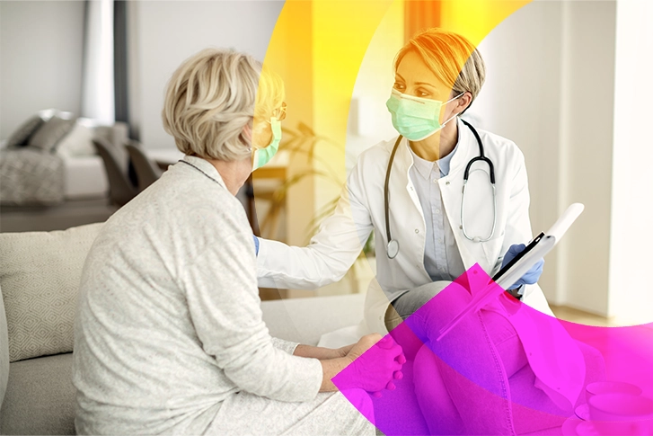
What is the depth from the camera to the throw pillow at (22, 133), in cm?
543.0
